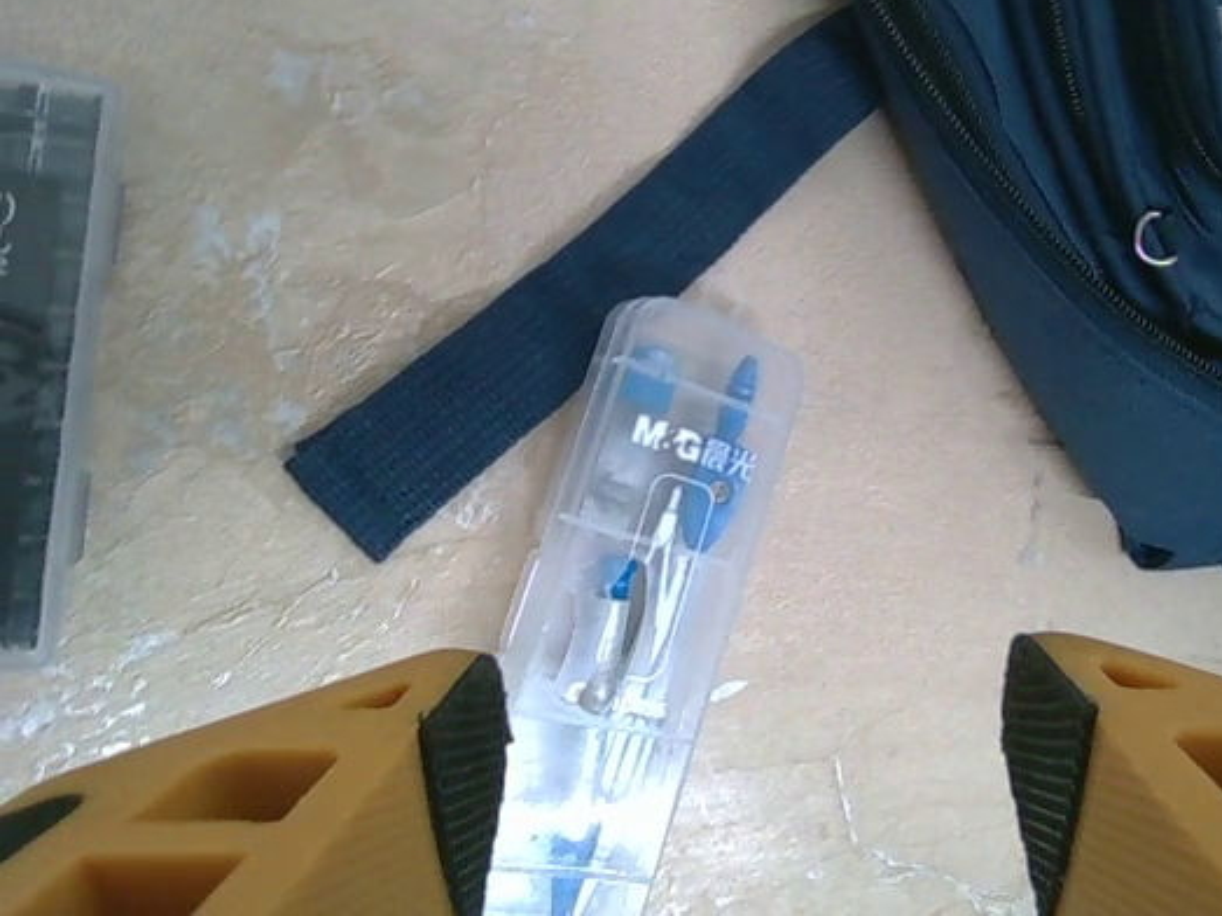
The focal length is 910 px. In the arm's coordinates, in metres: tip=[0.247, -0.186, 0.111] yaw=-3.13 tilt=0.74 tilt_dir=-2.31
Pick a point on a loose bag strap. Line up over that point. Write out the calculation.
Loose bag strap: at (585, 286)
Where the gripper would land: (485, 555)
Gap right in the picture ≈ 0.018 m
Gap up in the picture ≈ 0.052 m
Picture right, in the arm's axes = (cos(yaw), sin(yaw)) = (cos(-3.13), sin(-3.13)) = (-1.000, -0.012)
Picture up, in the arm's axes = (-sin(yaw), cos(yaw)) = (0.012, -1.000)
Move = gap right × picture right + gap up × picture up = 0.018 × (-1.000, -0.012) + 0.052 × (0.012, -1.000) = (-0.017, -0.052) m
Goal = tip + move = (0.247, -0.186) + (-0.017, -0.052) = (0.230, -0.238) m
Length of the move = √((-0.017)² + (-0.052)²) = 0.055 m
Already lined up (within 0.02 m)? 0.055 ≥ 0.02, so no
